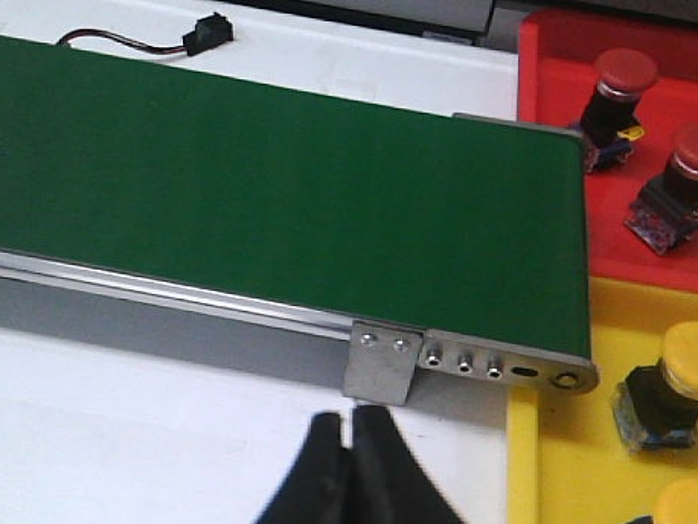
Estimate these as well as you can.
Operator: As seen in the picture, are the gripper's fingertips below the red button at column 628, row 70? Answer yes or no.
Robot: Yes.
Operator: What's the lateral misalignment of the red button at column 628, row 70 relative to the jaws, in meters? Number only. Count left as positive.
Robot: -0.168
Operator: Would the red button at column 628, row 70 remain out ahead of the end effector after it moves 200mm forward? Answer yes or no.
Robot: Yes.
